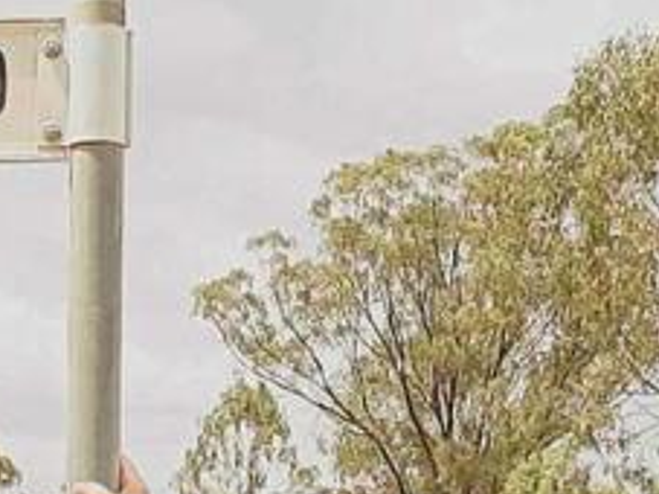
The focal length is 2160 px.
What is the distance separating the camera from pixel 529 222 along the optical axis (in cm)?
2588

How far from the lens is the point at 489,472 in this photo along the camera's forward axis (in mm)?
30408

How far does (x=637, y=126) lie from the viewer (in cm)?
2255

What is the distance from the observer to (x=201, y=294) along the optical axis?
1214 inches

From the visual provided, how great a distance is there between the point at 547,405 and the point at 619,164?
22.6ft

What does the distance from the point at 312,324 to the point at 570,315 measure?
631 cm

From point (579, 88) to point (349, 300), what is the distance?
8.36 metres

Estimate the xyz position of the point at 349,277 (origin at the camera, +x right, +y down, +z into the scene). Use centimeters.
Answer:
(28, 43, 3065)

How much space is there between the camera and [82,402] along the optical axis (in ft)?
8.74

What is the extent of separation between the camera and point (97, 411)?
105 inches

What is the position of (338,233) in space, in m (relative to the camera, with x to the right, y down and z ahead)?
(0.12, -0.18, 30.86)

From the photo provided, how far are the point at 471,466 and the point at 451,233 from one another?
3293 mm

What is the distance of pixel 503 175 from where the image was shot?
2790 centimetres

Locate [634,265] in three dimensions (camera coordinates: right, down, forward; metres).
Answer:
(3.19, 0.20, 23.11)

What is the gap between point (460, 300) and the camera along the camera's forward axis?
30.1 m

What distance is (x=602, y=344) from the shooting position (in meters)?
24.2
